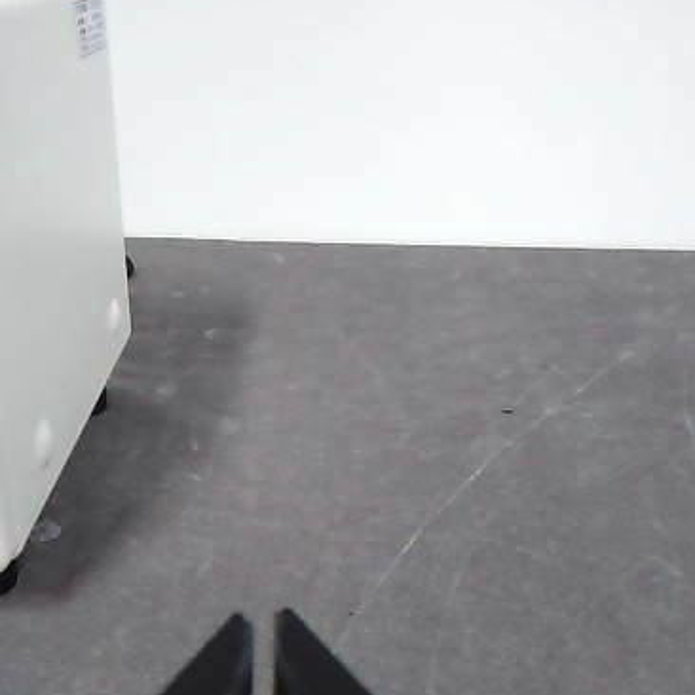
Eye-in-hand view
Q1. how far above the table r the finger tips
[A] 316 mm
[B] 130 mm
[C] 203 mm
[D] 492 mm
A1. [B]

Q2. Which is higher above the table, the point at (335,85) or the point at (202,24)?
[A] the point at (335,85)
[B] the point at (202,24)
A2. [B]

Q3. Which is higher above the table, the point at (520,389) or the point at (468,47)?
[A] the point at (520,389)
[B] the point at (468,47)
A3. [B]

